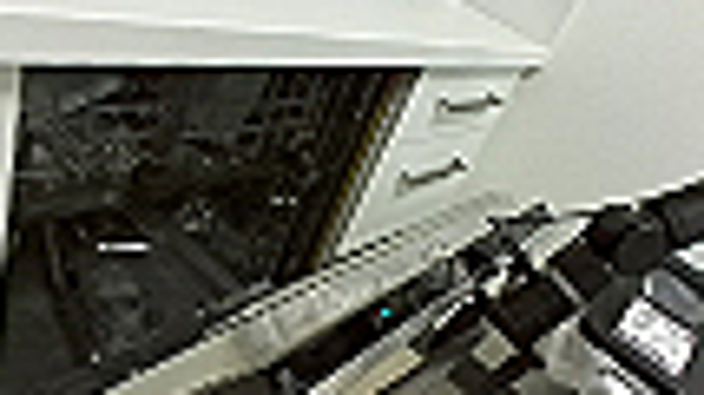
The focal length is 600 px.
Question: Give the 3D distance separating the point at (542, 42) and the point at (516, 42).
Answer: 0.20 meters

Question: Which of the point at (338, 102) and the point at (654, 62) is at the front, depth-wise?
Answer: the point at (338, 102)

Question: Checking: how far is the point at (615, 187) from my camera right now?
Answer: 1.31 meters

